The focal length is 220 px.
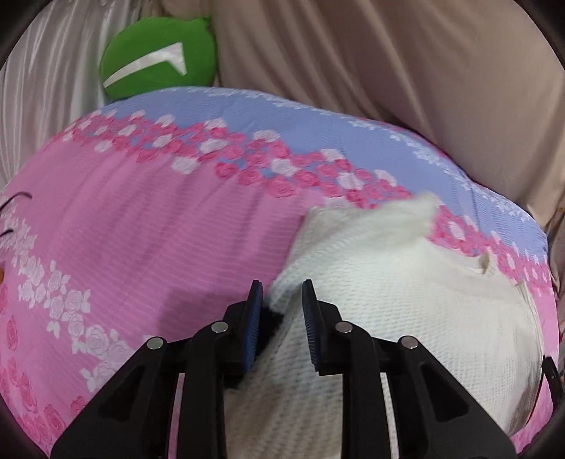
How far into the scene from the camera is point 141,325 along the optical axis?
0.410 feet

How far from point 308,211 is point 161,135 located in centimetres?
26.9

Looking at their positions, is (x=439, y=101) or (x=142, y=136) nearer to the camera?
(x=142, y=136)

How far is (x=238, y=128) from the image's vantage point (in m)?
0.31

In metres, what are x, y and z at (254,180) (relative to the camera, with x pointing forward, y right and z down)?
(0.242, -0.030, -0.058)

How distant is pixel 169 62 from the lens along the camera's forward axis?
15.34 inches

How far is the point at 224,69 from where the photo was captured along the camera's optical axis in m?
0.47

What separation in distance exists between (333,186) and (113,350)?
27.9cm

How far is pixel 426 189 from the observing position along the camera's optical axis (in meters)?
0.31

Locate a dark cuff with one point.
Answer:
[269, 320]

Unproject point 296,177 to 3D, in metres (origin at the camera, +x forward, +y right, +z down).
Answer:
(0.255, 0.019, -0.065)

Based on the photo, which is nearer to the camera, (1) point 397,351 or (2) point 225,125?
(1) point 397,351

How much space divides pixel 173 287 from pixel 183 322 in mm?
29

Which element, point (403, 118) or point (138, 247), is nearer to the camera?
point (138, 247)

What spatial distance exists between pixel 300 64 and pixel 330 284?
539mm

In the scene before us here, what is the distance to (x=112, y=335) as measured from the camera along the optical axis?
11.3 cm

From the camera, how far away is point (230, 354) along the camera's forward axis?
0.07m

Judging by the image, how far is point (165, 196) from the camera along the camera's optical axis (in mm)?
214
